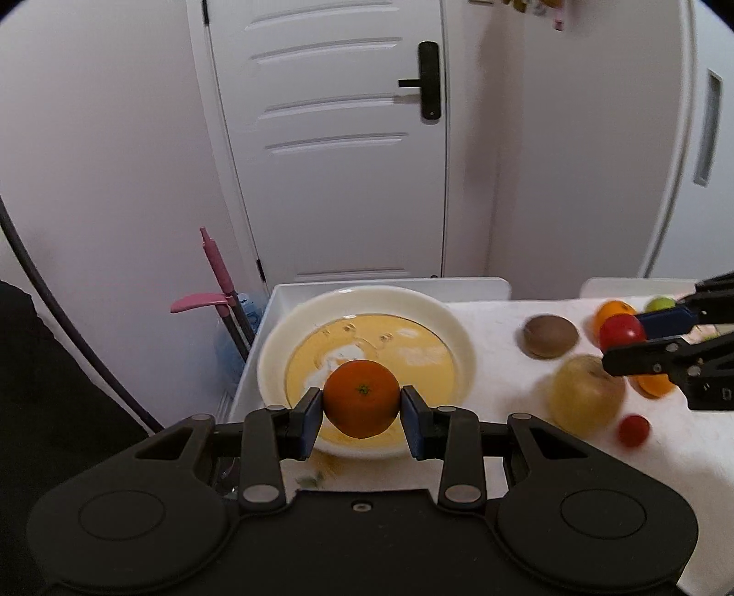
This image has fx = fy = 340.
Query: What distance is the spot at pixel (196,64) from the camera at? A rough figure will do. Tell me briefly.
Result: It's 32 inches away.
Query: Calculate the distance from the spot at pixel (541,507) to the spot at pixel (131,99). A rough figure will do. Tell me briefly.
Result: About 39 inches, straight-line.
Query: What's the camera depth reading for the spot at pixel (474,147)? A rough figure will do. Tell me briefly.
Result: It's 40 inches away.
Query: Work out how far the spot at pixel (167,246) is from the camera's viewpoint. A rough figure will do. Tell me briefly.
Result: Looks like 32 inches.
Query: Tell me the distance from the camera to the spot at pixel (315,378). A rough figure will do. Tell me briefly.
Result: 12 inches, roughly.
